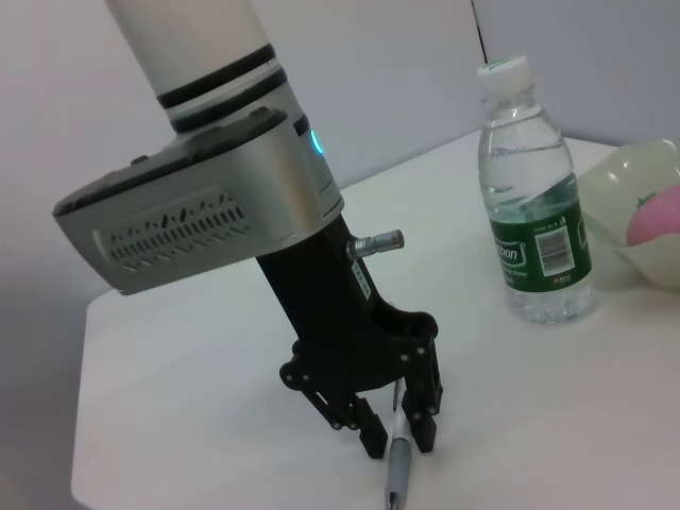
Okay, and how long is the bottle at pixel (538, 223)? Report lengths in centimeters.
close to 17.7 centimeters

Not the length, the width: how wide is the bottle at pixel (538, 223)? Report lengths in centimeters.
About 5.8 centimeters.

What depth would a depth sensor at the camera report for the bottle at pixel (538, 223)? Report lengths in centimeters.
About 40.3 centimeters from the camera.

